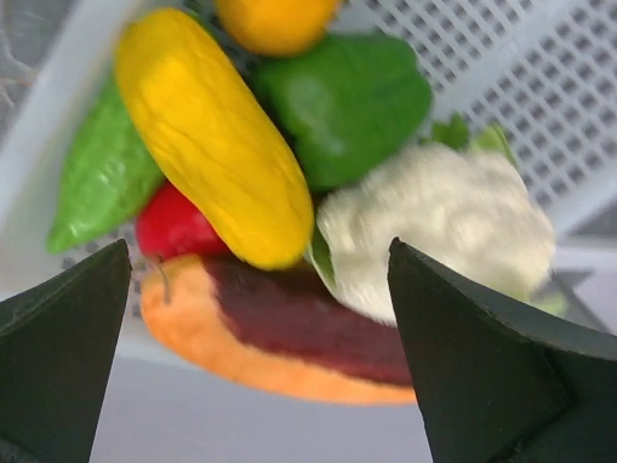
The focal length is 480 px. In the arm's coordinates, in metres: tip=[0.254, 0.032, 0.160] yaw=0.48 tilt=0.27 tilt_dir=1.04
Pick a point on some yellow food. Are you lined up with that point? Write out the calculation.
Yellow food: at (207, 133)
Going straight down, the gripper lands at: (230, 173)
Offset right in the picture ~ -0.006 m
Offset up in the picture ~ 0.014 m
Picture right, in the arm's axes = (cos(yaw), sin(yaw)) = (cos(0.48), sin(0.48)) = (0.887, 0.462)
Picture up, in the arm's axes = (-sin(yaw), cos(yaw)) = (-0.462, 0.887)
Move = offset right * picture right + offset up * picture up = -0.006 * (0.887, 0.462) + 0.014 * (-0.462, 0.887) = (-0.012, 0.010) m
Goal = tip + move = (0.254, 0.032) + (-0.012, 0.010) = (0.242, 0.042) m
Length of the move = sqrt((-0.012)**2 + 0.010**2) = 0.016 m
Lined up (within 0.02 m)? 0.016 < 0.02, so yes
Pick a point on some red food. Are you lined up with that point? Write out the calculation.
Red food: at (172, 228)
Going straight down, the gripper lands at: (230, 173)
Offset right in the picture ~ -0.026 m
Offset up in the picture ~ -0.055 m
Picture right, in the arm's axes = (cos(yaw), sin(yaw)) = (cos(0.48), sin(0.48)) = (0.887, 0.462)
Picture up, in the arm's axes = (-sin(yaw), cos(yaw)) = (-0.462, 0.887)
Move = offset right * picture right + offset up * picture up = -0.026 * (0.887, 0.462) + (-0.055) * (-0.462, 0.887) = (0.002, -0.061) m
Goal = tip + move = (0.254, 0.032) + (0.002, -0.061) = (0.256, -0.029) m
Length of the move = sqrt(0.002**2 + (-0.061)**2) = 0.061 m
Lined up (within 0.02 m)? 0.061 >= 0.02, so no
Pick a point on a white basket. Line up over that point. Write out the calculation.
White basket: at (523, 4)
Going straight down, the gripper lands at: (230, 173)
Offset right in the picture ~ 0.193 m
Offset up in the picture ~ 0.016 m
Picture right, in the arm's axes = (cos(yaw), sin(yaw)) = (cos(0.48), sin(0.48)) = (0.887, 0.462)
Picture up, in the arm's axes = (-sin(yaw), cos(yaw)) = (-0.462, 0.887)
Move = offset right * picture right + offset up * picture up = 0.193 * (0.887, 0.462) + 0.016 * (-0.462, 0.887) = (0.164, 0.103) m
Goal = tip + move = (0.254, 0.032) + (0.164, 0.103) = (0.418, 0.135) m
Length of the move = sqrt(0.164**2 + 0.103**2) = 0.194 m
Lined up before the move (within 0.02 m)? 0.194 >= 0.02, so no
